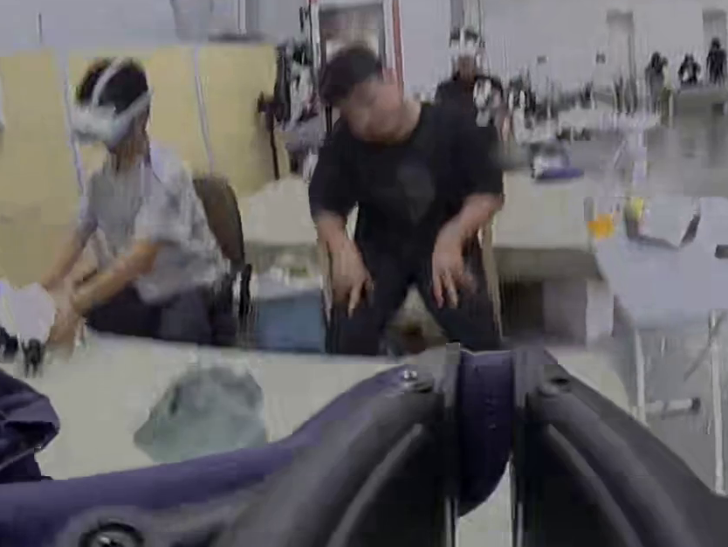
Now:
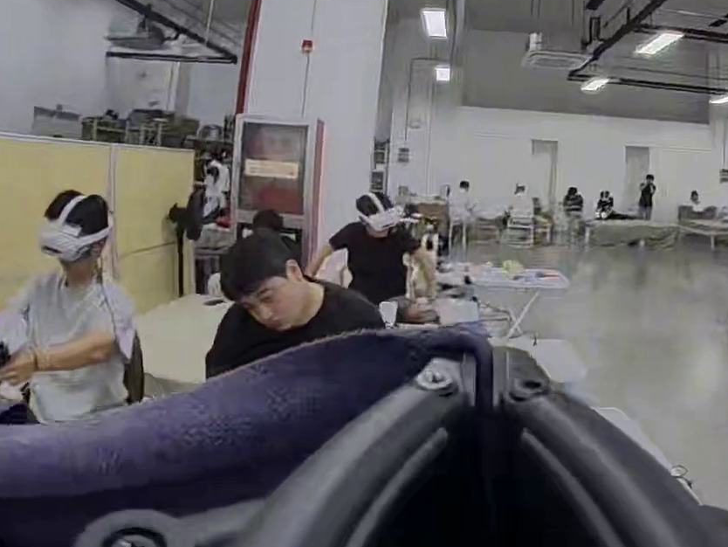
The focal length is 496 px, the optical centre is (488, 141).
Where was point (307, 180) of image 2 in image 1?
[389, 56]
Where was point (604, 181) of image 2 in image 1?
[684, 46]
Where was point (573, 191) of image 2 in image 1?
[655, 57]
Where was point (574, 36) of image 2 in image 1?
out of view
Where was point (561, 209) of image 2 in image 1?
[643, 79]
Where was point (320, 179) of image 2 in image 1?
[401, 56]
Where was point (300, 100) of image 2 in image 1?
out of view
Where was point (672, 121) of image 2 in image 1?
out of view
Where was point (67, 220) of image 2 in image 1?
moved
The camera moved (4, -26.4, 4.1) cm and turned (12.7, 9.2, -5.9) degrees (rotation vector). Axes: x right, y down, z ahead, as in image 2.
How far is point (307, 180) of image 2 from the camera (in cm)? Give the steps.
Same point in image 1: (389, 56)
Lens distortion: too large to triangulate
Estimated depth ≈ 364.8 cm
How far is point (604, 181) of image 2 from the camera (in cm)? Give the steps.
Same point in image 1: (684, 46)
Lens distortion: too large to triangulate
Estimated depth ≈ 934.0 cm
